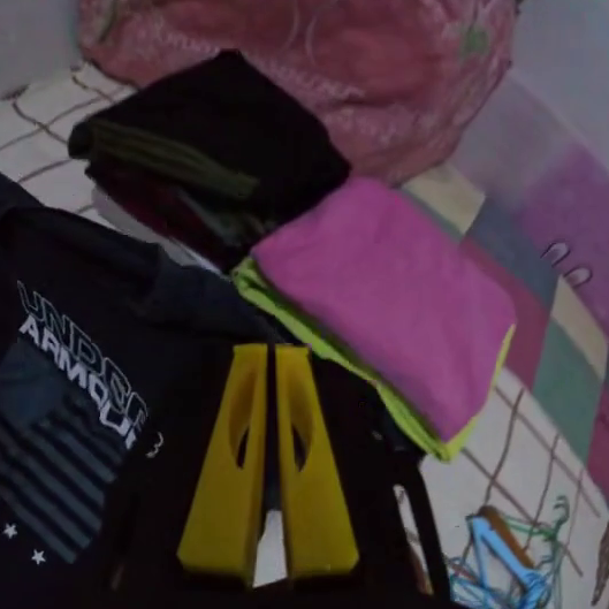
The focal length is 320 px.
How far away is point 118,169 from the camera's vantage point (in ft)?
1.61

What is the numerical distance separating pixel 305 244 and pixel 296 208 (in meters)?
0.07

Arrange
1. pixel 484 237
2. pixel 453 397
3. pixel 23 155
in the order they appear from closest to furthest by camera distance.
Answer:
1. pixel 453 397
2. pixel 23 155
3. pixel 484 237

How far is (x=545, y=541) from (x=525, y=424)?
0.37 metres

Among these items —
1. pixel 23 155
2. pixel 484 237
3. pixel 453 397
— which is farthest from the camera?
pixel 484 237

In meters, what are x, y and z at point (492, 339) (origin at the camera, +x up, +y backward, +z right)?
(-0.042, -0.497, 0.315)

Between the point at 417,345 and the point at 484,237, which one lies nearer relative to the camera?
the point at 417,345

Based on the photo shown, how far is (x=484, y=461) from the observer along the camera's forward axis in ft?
2.25

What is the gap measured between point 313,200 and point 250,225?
119mm

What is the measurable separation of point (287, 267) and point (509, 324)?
1.405ft

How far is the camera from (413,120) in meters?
0.79

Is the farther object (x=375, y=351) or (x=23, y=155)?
(x=23, y=155)

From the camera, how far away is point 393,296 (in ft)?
1.53

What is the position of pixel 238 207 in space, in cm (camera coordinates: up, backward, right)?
(13.6, -44.3, -8.7)

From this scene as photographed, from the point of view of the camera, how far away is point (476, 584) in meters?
0.50

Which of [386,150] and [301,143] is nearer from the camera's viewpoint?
[301,143]

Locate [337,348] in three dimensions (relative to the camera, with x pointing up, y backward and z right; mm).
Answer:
(-60, -450, 47)

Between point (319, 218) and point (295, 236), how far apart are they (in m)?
0.06

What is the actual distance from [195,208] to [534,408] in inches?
43.12

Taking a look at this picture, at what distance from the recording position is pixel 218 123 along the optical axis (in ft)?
1.56

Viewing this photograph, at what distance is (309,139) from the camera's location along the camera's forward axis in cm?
54.0

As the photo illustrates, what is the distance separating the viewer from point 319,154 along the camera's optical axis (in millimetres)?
536

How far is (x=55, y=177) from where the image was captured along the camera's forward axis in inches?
26.00
